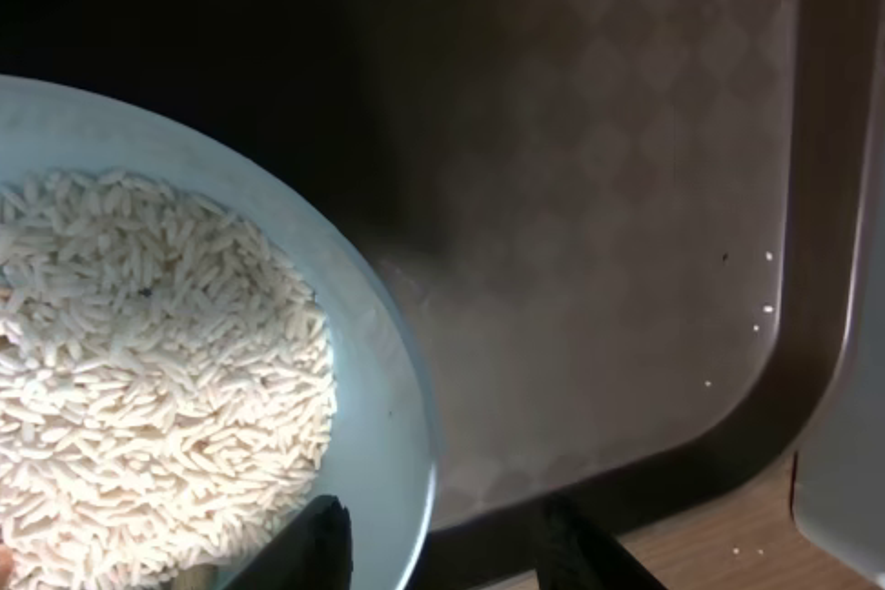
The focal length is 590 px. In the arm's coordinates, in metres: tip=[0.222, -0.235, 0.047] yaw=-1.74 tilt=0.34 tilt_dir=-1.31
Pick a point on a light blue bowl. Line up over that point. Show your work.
Light blue bowl: pixel (394, 408)
Going straight down, the gripper lands at: (401, 464)
Gap right in the image ~ 0.000 m
Gap up in the image ~ 0.009 m
Image right, in the arm's axes = (cos(yaw), sin(yaw)) = (cos(-1.74), sin(-1.74)) = (-0.168, -0.986)
Image up, in the arm's axes = (-sin(yaw), cos(yaw)) = (0.986, -0.168)
Move = gap right * image right + gap up * image up = 0.000 * (-0.168, -0.986) + 0.009 * (0.986, -0.168) = (0.009, -0.002) m
Target = tip + move = (0.222, -0.235) + (0.009, -0.002) = (0.231, -0.237) m
Length of the move = sqrt(0.009**2 + (-0.002)**2) = 0.009 m
Lined up to begin with (within 0.02 m)? 0.009 < 0.02, so yes
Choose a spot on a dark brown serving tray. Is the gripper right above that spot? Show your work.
Dark brown serving tray: pixel (614, 263)
Going straight down, the gripper lands at: (401, 464)
Gap right in the image ~ 0.066 m
Gap up in the image ~ 0.028 m
Image right, in the arm's axes = (cos(yaw), sin(yaw)) = (cos(-1.74), sin(-1.74)) = (-0.168, -0.986)
Image up, in the arm's axes = (-sin(yaw), cos(yaw)) = (0.986, -0.168)
Move = gap right * image right + gap up * image up = 0.066 * (-0.168, -0.986) + 0.028 * (0.986, -0.168) = (0.017, -0.070) m
Target = tip + move = (0.222, -0.235) + (0.017, -0.070) = (0.239, -0.305) m
Length of the move = sqrt(0.017**2 + (-0.070)**2) = 0.072 m
Lined up (within 0.02 m)? 0.072 >= 0.02, so no
